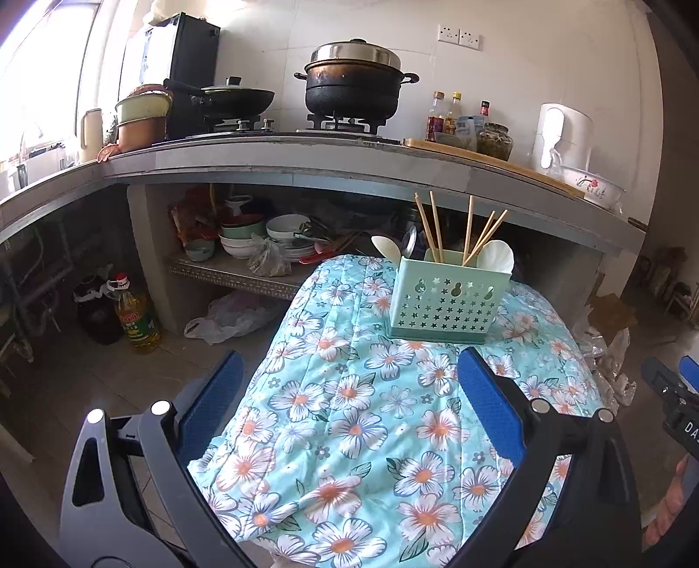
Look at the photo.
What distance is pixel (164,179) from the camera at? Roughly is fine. 0.60m.
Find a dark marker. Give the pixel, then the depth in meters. No dark marker in this image.
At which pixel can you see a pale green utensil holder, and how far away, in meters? (445,301), 0.40m
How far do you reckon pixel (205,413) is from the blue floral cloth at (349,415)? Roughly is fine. 0.26m.
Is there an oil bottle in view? Yep.
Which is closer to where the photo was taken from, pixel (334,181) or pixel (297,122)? Pixel (334,181).
